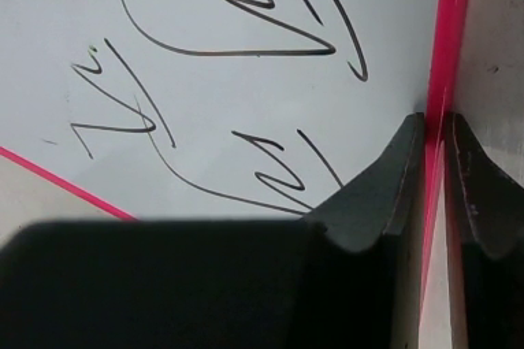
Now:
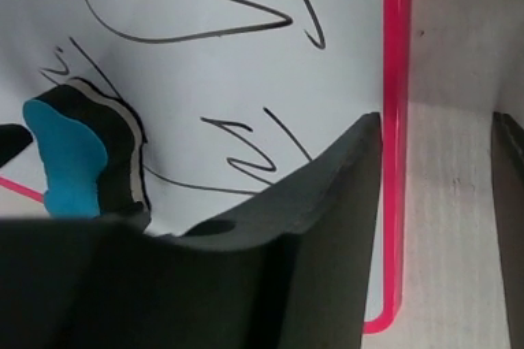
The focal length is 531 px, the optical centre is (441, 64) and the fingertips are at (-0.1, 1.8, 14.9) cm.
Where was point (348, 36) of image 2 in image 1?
[394, 66]
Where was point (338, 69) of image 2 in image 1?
[379, 100]
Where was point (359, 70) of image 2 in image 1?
[401, 102]
